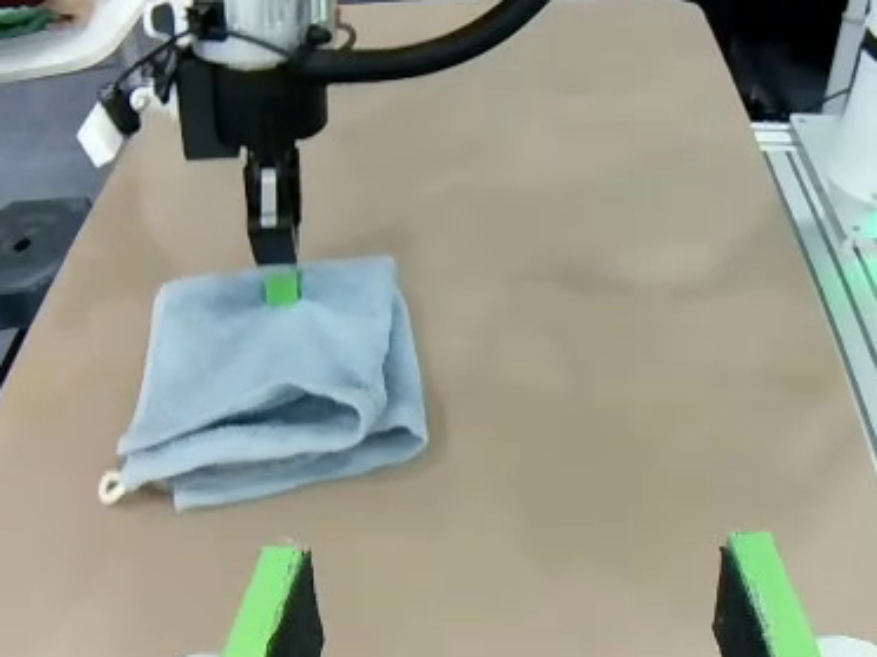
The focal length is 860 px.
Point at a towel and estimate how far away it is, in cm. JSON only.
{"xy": [267, 401], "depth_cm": 50.6}
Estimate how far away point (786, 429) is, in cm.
52.1
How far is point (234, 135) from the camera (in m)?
0.476
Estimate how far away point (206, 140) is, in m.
0.479
